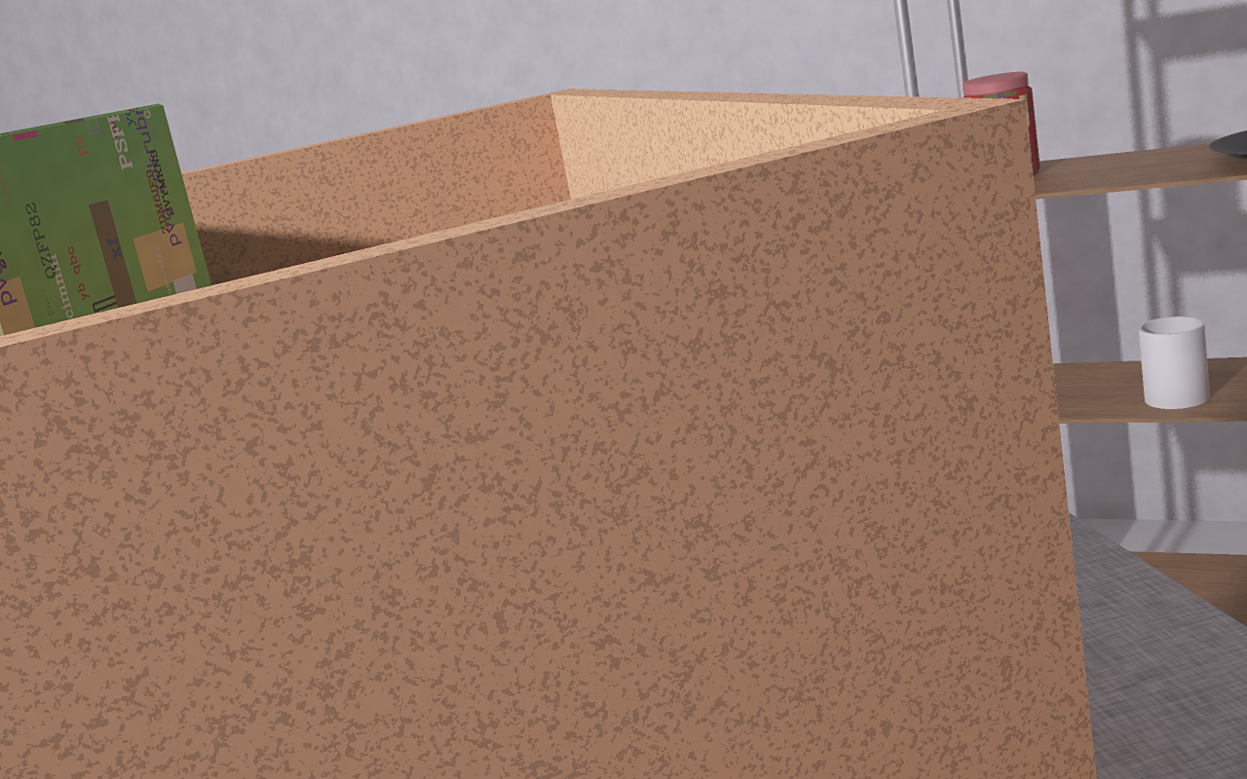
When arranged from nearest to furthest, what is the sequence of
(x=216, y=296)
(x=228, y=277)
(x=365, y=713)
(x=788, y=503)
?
1. (x=216, y=296)
2. (x=365, y=713)
3. (x=788, y=503)
4. (x=228, y=277)

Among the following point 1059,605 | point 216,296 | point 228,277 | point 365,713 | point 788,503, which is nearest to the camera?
point 216,296

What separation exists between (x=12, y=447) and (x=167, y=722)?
55mm

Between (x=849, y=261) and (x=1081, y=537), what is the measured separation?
14.30 inches

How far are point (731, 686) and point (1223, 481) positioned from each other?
252.7cm

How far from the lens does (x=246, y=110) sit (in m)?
3.337

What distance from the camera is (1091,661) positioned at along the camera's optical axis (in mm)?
493

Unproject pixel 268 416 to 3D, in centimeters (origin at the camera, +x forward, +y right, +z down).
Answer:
(23.8, -6.0, 0.5)

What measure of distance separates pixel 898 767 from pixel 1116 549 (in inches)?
12.19

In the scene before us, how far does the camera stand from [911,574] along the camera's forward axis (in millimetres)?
289

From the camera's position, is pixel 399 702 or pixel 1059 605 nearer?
pixel 399 702

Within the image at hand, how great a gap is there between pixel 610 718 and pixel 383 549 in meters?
0.058

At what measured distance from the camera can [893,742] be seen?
296 millimetres

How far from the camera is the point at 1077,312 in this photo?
2.583 m

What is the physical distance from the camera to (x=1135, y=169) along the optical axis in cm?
163.3

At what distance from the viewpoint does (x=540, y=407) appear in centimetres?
25.4

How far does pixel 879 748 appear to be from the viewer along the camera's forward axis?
0.295 meters

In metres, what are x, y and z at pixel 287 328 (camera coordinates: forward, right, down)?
(0.236, -0.056, -0.010)

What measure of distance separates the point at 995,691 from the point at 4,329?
243mm

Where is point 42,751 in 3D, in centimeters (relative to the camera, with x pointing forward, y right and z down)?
(23.7, -9.8, 6.1)

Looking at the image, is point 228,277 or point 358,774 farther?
point 228,277

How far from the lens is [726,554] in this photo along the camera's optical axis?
0.273 metres

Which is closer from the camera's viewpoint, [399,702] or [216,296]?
[216,296]
